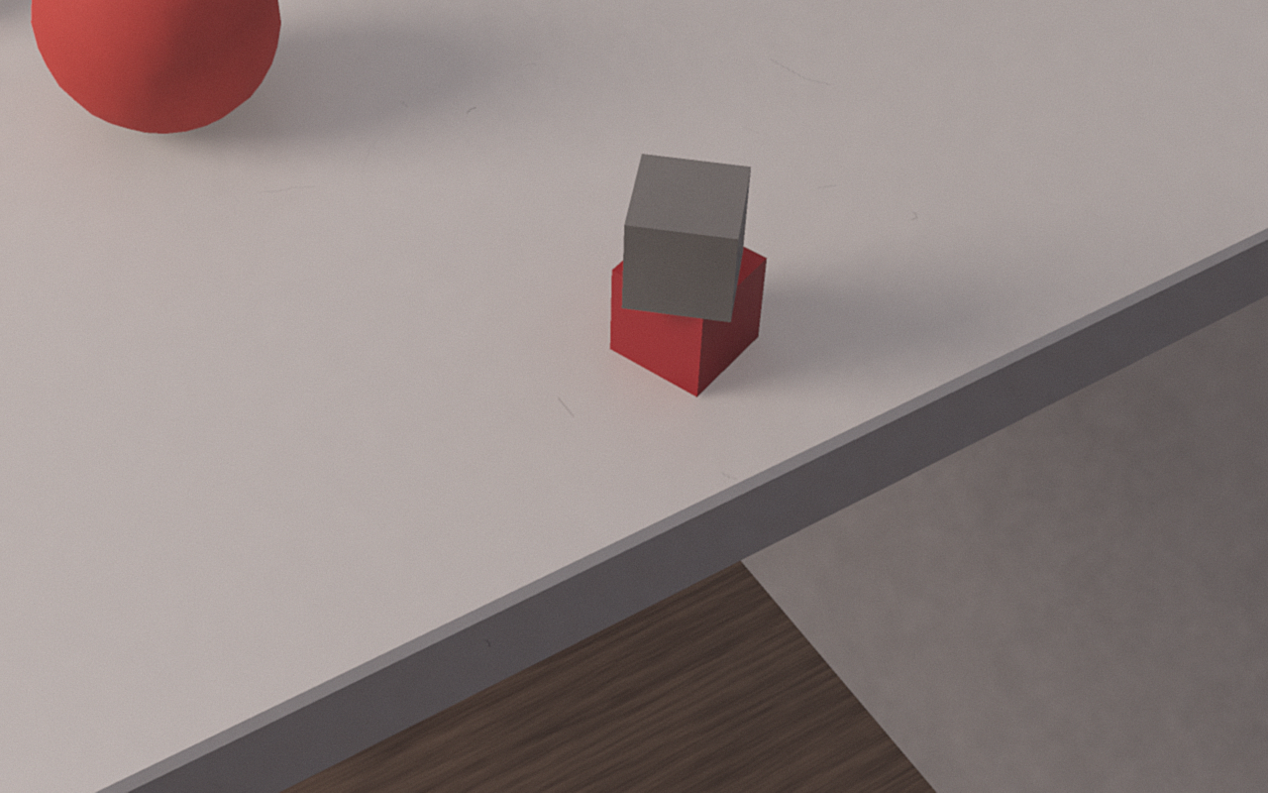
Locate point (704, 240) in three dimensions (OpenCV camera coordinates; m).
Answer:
(0.016, -0.034, 0.387)

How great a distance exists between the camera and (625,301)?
15.91 inches

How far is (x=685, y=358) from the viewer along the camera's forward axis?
0.417m

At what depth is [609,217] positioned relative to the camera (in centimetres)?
46.8

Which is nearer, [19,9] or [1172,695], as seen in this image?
[19,9]

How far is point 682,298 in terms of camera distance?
0.401 m

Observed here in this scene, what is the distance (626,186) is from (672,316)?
7.7cm

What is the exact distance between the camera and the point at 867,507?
3.915 ft

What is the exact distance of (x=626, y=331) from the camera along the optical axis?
425 mm

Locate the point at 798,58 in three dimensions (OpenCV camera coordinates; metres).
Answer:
(0.049, -0.100, 0.519)

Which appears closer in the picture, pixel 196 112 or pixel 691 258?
pixel 691 258

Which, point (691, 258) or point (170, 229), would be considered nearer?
point (691, 258)

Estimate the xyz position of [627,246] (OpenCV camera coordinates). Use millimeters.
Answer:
(-1, -34, 392)

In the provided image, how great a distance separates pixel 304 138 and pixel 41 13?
7.6cm

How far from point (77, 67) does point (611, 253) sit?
0.146 m

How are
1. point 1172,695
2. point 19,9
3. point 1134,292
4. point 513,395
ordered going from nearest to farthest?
point 513,395 → point 1134,292 → point 19,9 → point 1172,695

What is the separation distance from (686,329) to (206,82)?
14.9cm

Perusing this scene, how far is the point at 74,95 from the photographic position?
464 millimetres

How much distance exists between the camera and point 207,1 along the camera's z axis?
449 mm

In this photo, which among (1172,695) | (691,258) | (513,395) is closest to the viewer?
(691,258)

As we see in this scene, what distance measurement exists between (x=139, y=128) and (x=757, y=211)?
16.7 centimetres

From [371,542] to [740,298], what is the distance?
4.10 inches

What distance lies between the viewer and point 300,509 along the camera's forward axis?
0.397 meters
